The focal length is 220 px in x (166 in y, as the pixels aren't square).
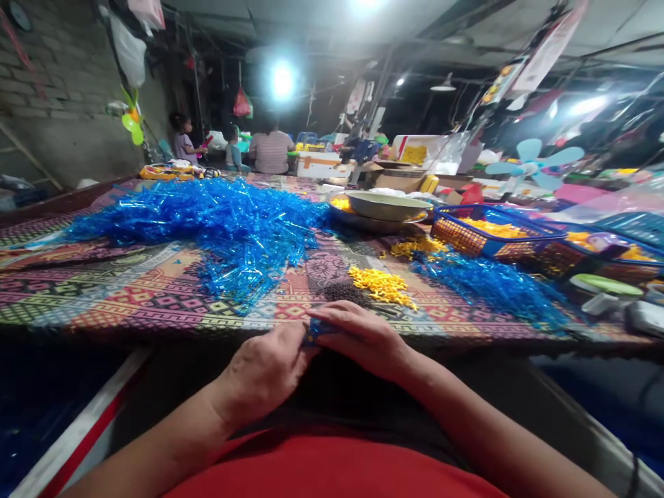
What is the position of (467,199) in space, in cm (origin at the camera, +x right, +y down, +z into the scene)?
(50.5, -25.6, 97.5)

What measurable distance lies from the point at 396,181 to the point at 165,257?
50.01 inches

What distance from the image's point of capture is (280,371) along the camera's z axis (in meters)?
0.196

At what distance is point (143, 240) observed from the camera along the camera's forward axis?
1.574ft

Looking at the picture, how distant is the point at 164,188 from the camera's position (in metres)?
0.524

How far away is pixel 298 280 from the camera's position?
0.479 meters

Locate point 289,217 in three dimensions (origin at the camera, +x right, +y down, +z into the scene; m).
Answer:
(-0.137, -0.135, 0.688)

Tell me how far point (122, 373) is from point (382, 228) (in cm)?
82.3

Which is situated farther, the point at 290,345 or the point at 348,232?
the point at 348,232

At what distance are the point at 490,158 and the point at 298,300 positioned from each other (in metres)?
3.834

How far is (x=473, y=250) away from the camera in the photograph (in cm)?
71.3

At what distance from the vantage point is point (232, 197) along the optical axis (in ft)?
1.942

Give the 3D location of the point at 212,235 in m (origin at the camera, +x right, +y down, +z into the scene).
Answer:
(-0.327, -0.049, 0.545)

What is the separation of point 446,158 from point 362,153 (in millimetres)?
630

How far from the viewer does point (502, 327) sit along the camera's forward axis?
49.3cm

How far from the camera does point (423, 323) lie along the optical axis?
0.449 metres

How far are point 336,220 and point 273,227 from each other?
254 millimetres

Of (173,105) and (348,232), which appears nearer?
(348,232)

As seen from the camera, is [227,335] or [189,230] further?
[189,230]

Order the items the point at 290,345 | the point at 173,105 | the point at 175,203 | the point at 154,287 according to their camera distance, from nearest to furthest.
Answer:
1. the point at 290,345
2. the point at 154,287
3. the point at 175,203
4. the point at 173,105

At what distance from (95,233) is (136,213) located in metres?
0.113

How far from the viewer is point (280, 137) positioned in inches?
78.95

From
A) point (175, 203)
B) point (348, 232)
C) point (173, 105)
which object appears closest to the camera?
point (175, 203)
